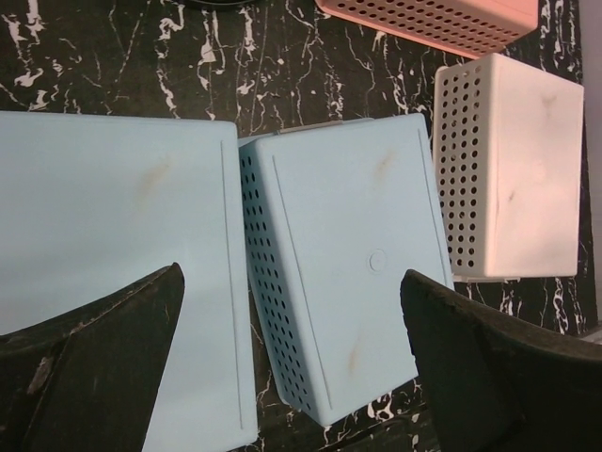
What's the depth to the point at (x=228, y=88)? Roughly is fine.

roughly 38 cm

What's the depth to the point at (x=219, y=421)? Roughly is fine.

roughly 29 cm

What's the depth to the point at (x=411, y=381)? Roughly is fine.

roughly 49 cm

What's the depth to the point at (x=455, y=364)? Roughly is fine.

roughly 10 cm

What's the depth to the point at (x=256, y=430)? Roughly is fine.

roughly 31 cm

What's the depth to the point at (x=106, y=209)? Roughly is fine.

roughly 26 cm

